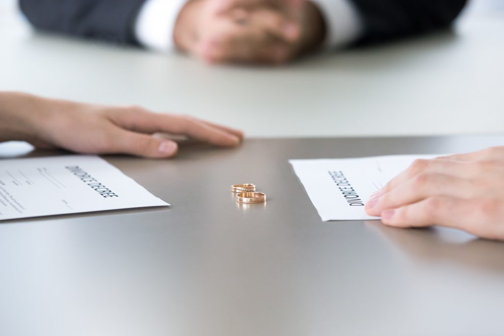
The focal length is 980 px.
- Can you tell how far the larger gold ring at [251, 197] is from the camera?
Options: 71 cm | 47 cm
- 71 cm
- Can you tell how far the spot at [248, 288] is from the camera?
Options: 32 cm | 57 cm
- 57 cm
- Can you tell how far the spot at [371, 257] is from the camera?
Options: 90 cm | 41 cm | 28 cm | 61 cm
- 61 cm
- Can you tell how far the spot at [476, 281] is from the camera?
Options: 88 cm | 58 cm
- 58 cm
- Can you tell how far the spot at [439, 231] is from the camera?
Options: 36 cm | 64 cm
- 64 cm
